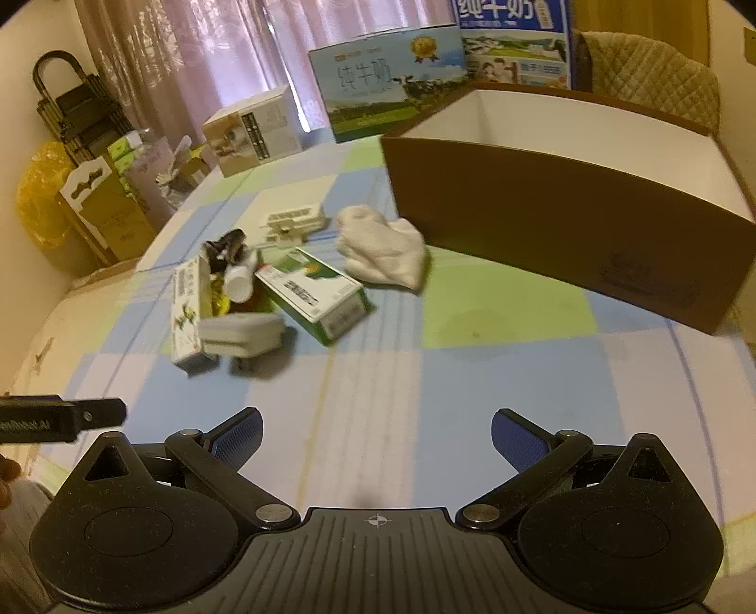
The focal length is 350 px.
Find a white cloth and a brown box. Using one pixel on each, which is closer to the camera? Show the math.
White cloth: pixel (384, 252), depth ~ 30.6 cm
Brown box: pixel (623, 201), depth ~ 19.5 cm
Comparison: 19.5 < 30.6
Closer: brown box
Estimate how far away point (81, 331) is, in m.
0.96
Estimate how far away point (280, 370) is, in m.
0.29
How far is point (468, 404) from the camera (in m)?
0.23
